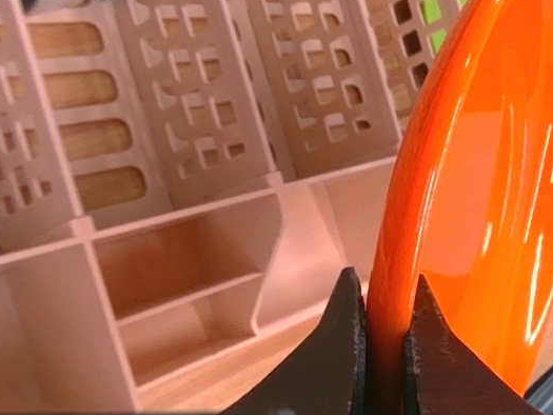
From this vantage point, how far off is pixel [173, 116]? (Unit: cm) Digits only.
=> 32.8
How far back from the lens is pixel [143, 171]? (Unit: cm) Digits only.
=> 34.2
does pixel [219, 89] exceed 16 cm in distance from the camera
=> yes
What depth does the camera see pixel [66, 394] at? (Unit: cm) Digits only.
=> 27.8
